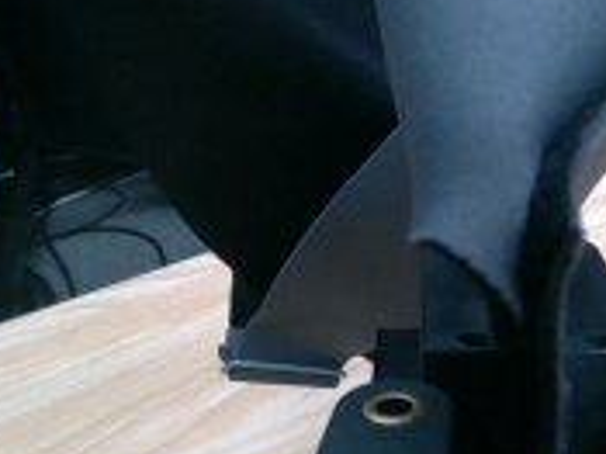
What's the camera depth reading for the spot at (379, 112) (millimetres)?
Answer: 113
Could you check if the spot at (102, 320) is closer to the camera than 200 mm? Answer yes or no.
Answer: No
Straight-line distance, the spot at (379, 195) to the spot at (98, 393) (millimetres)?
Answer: 268
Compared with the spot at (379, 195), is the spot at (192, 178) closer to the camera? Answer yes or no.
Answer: No
